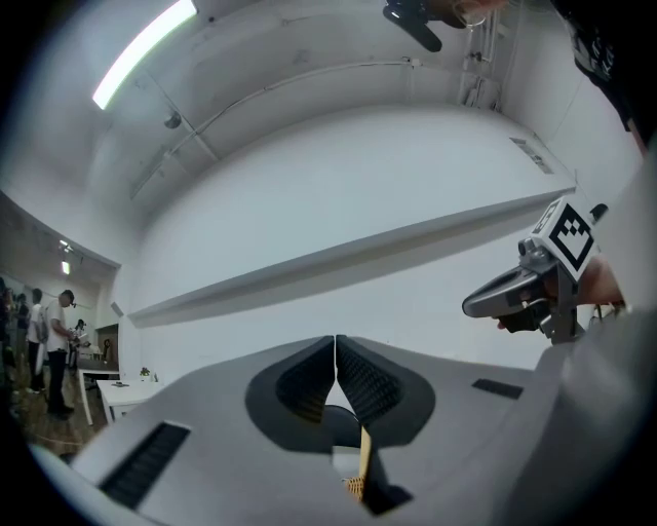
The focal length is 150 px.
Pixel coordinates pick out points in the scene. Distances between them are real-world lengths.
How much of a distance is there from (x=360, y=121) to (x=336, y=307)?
1.525 meters

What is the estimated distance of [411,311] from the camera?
0.669 m

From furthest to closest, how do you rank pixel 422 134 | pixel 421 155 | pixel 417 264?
pixel 422 134 → pixel 421 155 → pixel 417 264

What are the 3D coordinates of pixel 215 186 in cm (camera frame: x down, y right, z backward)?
(-70.5, -109.0, -117.2)

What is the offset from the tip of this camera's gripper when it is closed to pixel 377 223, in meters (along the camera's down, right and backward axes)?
(-0.227, 0.204, -0.573)

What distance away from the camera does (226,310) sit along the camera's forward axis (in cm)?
86.3

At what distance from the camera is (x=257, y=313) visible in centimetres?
81.7

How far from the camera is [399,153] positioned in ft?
2.747

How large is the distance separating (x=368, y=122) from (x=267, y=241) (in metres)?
1.312

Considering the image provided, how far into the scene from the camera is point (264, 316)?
2.633 feet

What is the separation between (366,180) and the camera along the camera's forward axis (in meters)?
0.794

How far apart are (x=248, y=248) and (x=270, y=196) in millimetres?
365

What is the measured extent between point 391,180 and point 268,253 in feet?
2.510

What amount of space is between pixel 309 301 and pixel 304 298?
0.034 m

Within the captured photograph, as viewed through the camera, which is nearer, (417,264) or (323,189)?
(417,264)

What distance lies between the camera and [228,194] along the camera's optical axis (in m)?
1.048

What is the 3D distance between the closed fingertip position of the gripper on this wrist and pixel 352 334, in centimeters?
65.2

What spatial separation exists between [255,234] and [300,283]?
37.5cm

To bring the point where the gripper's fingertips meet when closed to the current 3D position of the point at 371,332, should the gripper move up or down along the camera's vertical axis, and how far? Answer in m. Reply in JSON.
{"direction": "down", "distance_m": 0.280}

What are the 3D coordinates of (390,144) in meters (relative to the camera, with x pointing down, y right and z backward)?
(-0.816, 0.414, -0.889)

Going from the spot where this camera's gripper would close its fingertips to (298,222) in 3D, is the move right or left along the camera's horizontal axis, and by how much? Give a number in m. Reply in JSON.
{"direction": "left", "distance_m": 0.178}

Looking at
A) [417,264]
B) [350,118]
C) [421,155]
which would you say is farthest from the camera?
[350,118]

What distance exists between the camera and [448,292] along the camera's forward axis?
0.660 meters

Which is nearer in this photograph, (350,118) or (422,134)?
(422,134)

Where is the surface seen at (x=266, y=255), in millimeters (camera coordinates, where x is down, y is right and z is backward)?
(-30, -326, -745)

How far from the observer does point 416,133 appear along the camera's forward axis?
905 millimetres

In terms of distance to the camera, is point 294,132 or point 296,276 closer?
point 296,276
